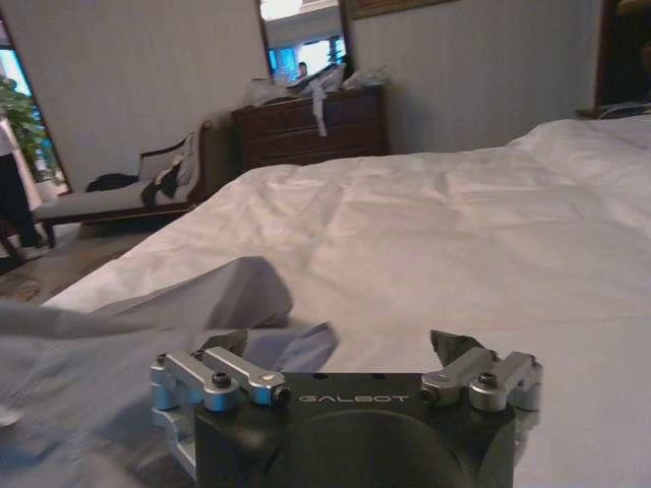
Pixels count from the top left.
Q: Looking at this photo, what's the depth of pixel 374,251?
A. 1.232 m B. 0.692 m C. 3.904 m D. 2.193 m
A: B. 0.692 m
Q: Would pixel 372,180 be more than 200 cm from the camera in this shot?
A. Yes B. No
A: B. No
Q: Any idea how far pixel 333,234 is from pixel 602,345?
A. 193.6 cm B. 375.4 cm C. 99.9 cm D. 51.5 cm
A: D. 51.5 cm
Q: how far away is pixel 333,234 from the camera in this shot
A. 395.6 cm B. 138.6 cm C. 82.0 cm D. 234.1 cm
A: C. 82.0 cm
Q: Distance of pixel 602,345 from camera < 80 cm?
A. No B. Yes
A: B. Yes
